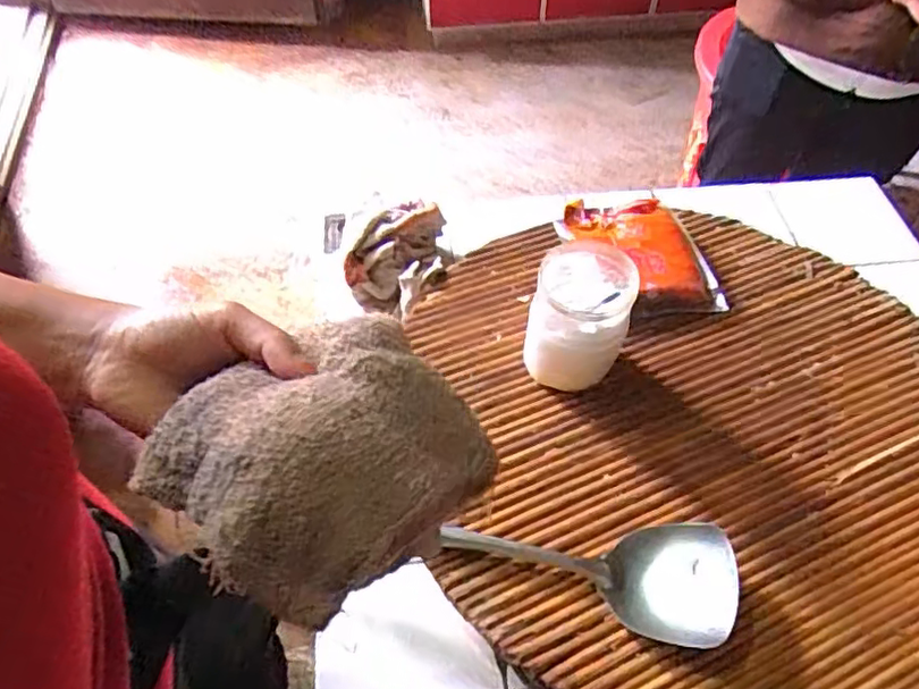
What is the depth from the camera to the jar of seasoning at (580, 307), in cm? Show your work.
Edge pixels: (598, 241), (558, 390)
Actual span parallel to the image plane ≈ 13.7 cm
Span in pixels = √((598 - 558)² + (390 - 241)²) = 154 px
Focal length ≈ 700 px
Depth = focal length · actual span / span in pixels = 700 · 13.7 / 154 = 62.3 cm
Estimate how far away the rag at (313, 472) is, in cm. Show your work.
Edge pixels: (212, 578), (447, 380)
Actual span parallel to the image plane ≈ 14.7 cm
Span in pixels = √((447 - 212)² + (578 - 380)²) = 307 px
Depth = focal length · actual span / span in pixels = 700 · 14.7 / 307 = 33.5 cm
